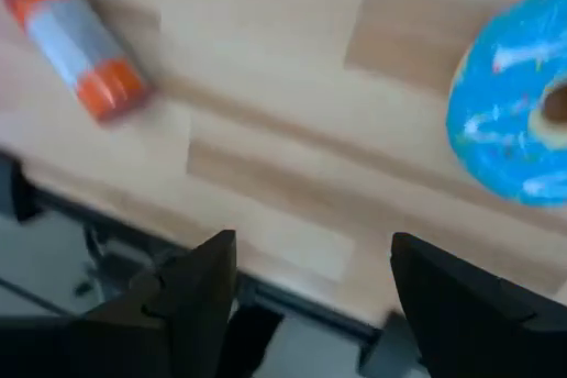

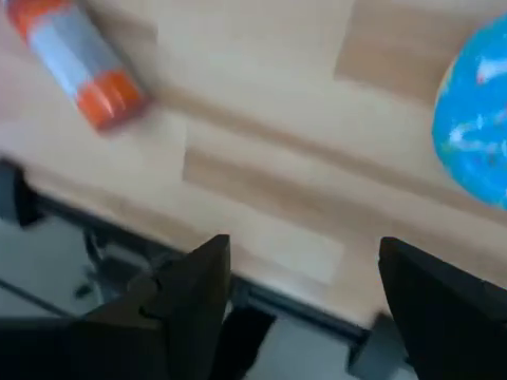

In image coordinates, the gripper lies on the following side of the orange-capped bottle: right.
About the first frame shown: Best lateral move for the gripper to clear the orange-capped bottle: right.
